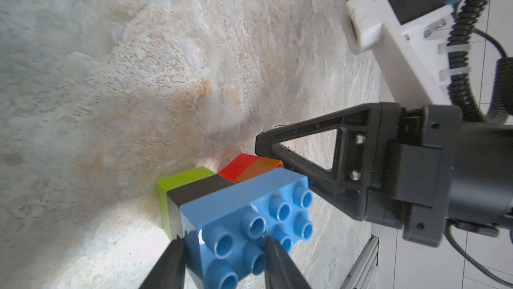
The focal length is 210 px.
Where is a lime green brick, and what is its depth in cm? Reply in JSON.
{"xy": [188, 177], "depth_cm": 12.0}
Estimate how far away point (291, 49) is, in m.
0.21
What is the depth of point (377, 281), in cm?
59.1
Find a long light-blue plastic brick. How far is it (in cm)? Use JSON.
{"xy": [229, 220], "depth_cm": 8.0}
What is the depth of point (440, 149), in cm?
11.1
